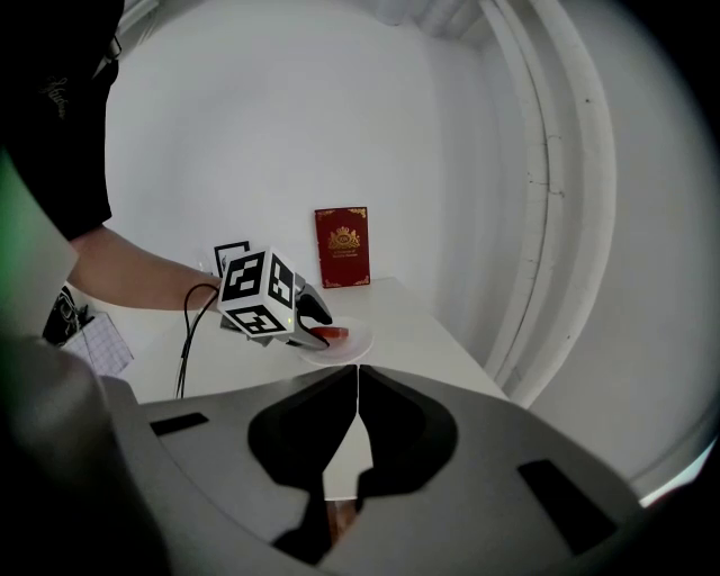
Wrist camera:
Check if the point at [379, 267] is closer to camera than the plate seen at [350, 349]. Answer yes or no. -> no
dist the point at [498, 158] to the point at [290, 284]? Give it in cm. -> 97.2 centimeters
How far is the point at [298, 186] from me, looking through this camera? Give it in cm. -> 51.2 centimeters
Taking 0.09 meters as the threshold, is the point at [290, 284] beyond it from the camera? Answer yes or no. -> yes
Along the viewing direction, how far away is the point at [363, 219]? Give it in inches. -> 21.1 inches
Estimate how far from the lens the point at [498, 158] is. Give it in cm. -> 53.7 centimeters
